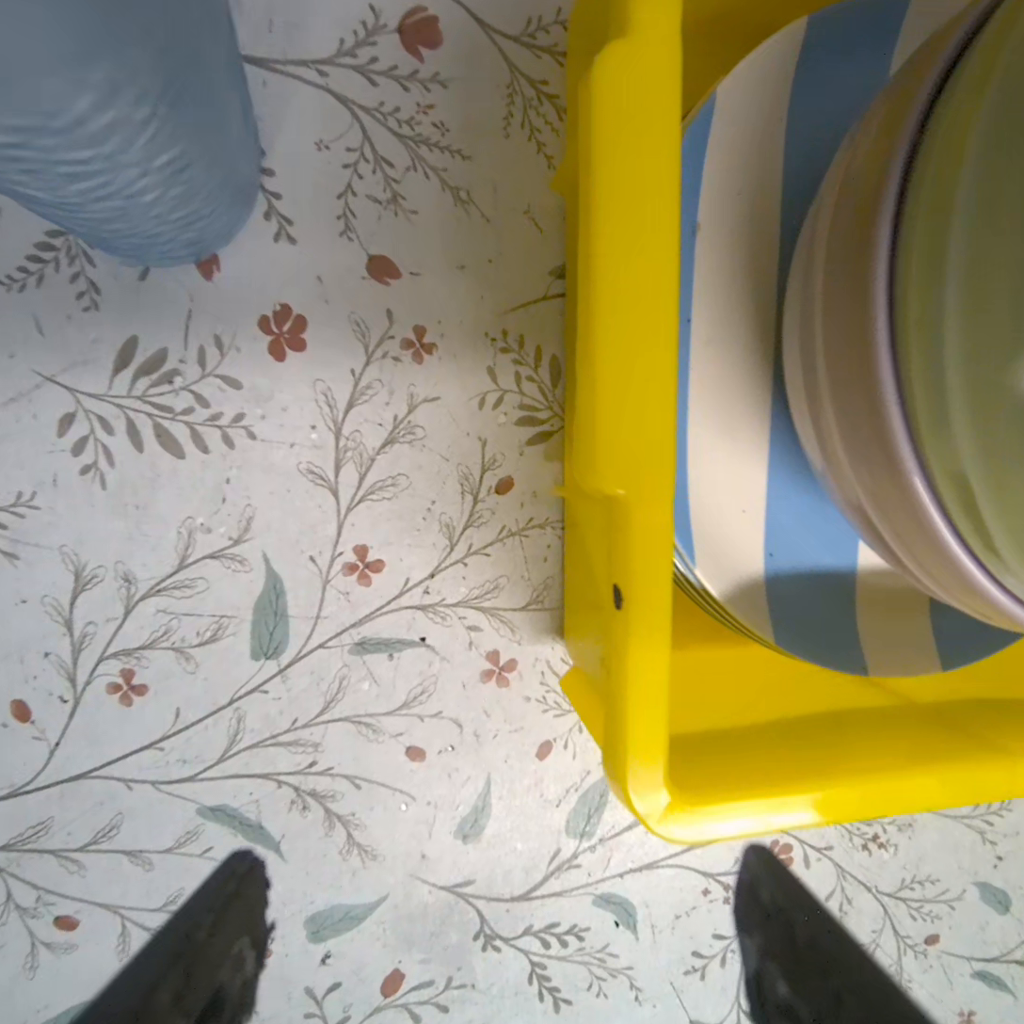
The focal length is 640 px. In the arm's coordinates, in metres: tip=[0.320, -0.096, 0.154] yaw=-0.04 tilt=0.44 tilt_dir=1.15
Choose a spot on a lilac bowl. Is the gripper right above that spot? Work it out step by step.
Lilac bowl: pixel (843, 376)
Going straight down, the gripper lands at: (419, 648)
Offset right in the picture ≈ 0.088 m
Offset up in the picture ≈ 0.079 m
Picture right, in the arm's axes = (cos(yaw), sin(yaw)) = (cos(-0.04), sin(-0.04)) = (0.999, -0.040)
Picture up, in the arm's axes = (-sin(yaw), cos(yaw)) = (0.040, 0.999)
Move = offset right × picture right + offset up × picture up = 0.088 × (0.999, -0.040) + 0.079 × (0.040, 0.999) = (0.091, 0.075) m
New position = tip + move = (0.320, -0.096) + (0.091, 0.075) = (0.411, -0.021) m
Distance to move = √(0.091² + 0.075²) = 0.118 m
Lined up (within 0.02 m)? 0.118 ≥ 0.02, so no
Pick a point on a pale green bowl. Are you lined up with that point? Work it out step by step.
Pale green bowl: pixel (989, 348)
Going straight down, the gripper lands at: (419, 648)
Offset right in the picture ≈ 0.086 m
Offset up in the picture ≈ 0.077 m
Picture right, in the arm's axes = (cos(yaw), sin(yaw)) = (cos(-0.04), sin(-0.04)) = (0.999, -0.040)
Picture up, in the arm's axes = (-sin(yaw), cos(yaw)) = (0.040, 0.999)
Move = offset right × picture right + offset up × picture up = 0.086 × (0.999, -0.040) + 0.077 × (0.040, 0.999) = (0.089, 0.073) m
New position = tip + move = (0.320, -0.096) + (0.089, 0.073) = (0.409, -0.023) m
Distance to move = √(0.089² + 0.073²) = 0.115 m
Lined up (within 0.02 m)? 0.115 ≥ 0.02, so no
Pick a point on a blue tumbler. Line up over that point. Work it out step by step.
Blue tumbler: pixel (31, 104)
Going straight down, the gripper lands at: (419, 648)
Offset right in the picture ≈ -0.070 m
Offset up in the picture ≈ 0.113 m
Picture right, in the arm's axes = (cos(yaw), sin(yaw)) = (cos(-0.04), sin(-0.04)) = (0.999, -0.040)
Picture up, in the arm's axes = (-sin(yaw), cos(yaw)) = (0.040, 0.999)
Move = offset right × picture right + offset up × picture up = -0.070 × (0.999, -0.040) + 0.113 × (0.040, 0.999) = (-0.065, 0.116) m
New position = tip + move = (0.320, -0.096) + (-0.065, 0.116) = (0.255, 0.020) m
Distance to move = √((-0.065)² + 0.116²) = 0.133 m
Lined up to begin with (within 0.02 m)? 0.133 ≥ 0.02, so no
